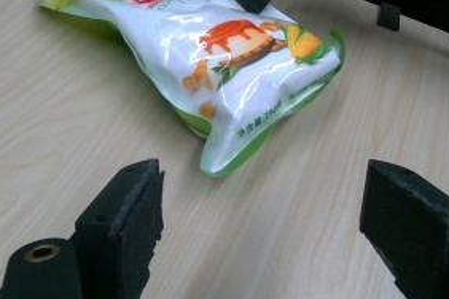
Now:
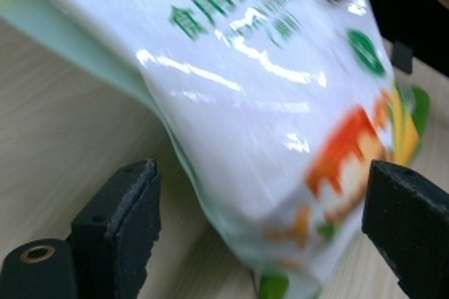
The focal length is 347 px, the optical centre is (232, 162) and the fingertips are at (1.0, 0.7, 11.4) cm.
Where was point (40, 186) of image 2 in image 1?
[67, 153]
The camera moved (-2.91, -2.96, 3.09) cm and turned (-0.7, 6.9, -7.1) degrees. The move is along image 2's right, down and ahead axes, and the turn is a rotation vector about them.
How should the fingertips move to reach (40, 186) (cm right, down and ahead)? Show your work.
Same point in image 1: (67, 153)
Lens distortion: small
With the camera's turn undone = (67, 153) rotated by (0.7, -6.9, 7.1) degrees = (15, 124)
Parallax in y = 124 - 186 = -62 px
Pixels from centre = 124 - 162 = -38 px
Depth = (focal length * move down - pixels from centre * move ahead) / parallax = (347 * (-2.96) - (-38) * 3.09) / (-62) = (-1027.12 - (-117.42)) / (-62) = -909.7 / (-62) = 14.7 cm
Right of the camera = (x - centre x) * depth / focal length = (40 - 232) * 14.7 / 347 = -8.1 cm
Down from the camera = (y - centre y) * depth / focal length = (186 - 162) * 14.7 / 347 = 1.0 cm
Offset = (right, down, depth) - fingertips = (-8.1, 1.0, 14.7) - (1.0, 0.7, 11.4) = (-9.1, 0.3, 3.3) cm
Between the fingers? no
